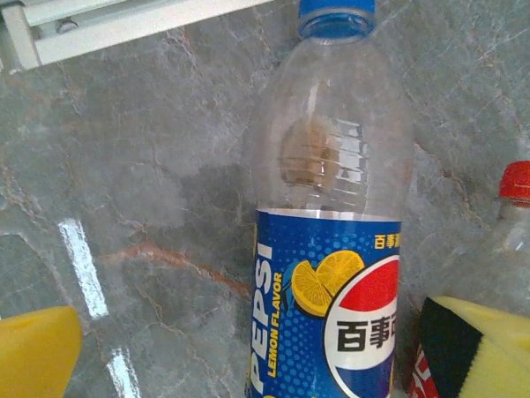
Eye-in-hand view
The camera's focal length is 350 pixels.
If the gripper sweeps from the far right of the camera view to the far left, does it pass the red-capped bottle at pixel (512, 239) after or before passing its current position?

before

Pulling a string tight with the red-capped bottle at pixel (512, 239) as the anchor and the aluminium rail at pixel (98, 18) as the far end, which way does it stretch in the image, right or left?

left

